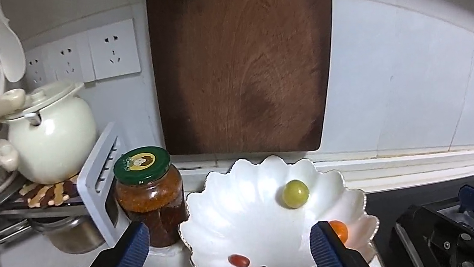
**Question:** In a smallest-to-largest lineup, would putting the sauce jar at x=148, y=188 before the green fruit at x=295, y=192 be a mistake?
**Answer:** Yes

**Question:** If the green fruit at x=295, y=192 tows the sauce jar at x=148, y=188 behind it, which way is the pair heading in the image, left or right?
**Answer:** Right

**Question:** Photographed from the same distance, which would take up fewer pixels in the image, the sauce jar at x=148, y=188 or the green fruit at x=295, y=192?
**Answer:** The green fruit

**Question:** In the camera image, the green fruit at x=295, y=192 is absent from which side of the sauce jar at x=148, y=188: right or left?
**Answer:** Left

